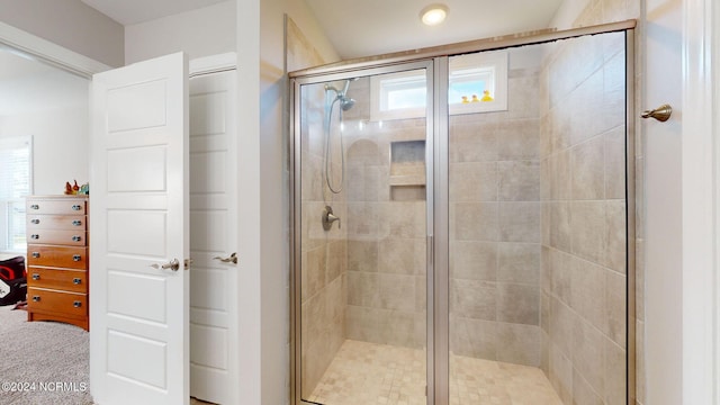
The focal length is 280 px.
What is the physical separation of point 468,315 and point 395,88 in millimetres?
1585

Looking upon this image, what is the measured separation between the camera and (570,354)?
159cm

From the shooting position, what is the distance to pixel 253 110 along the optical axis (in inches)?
53.6

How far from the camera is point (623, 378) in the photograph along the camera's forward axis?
1.19m

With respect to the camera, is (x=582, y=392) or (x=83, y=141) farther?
(x=83, y=141)

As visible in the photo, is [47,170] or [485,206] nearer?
[485,206]

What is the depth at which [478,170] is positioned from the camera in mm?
1919

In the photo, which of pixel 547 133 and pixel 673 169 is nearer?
pixel 673 169

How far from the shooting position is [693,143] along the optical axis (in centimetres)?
84

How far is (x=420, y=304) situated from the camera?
1729 mm

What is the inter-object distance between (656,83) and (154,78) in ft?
7.47

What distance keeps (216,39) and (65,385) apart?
8.06 feet

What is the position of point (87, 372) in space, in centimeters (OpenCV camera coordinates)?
(-192, 120, 199)

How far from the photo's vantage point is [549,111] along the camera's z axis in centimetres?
178

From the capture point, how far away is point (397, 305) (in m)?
2.00

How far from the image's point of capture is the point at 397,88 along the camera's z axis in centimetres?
165

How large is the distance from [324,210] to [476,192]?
104 centimetres

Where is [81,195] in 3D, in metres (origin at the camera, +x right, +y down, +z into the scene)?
(-2.74, -0.07, 2.77)

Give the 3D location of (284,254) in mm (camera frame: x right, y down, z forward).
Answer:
(-424, 292, 1574)

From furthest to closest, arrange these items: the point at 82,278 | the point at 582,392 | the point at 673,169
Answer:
the point at 82,278 → the point at 582,392 → the point at 673,169

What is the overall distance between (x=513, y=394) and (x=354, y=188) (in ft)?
5.32

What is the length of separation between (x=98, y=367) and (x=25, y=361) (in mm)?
1074

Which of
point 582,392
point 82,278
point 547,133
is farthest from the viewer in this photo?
point 82,278
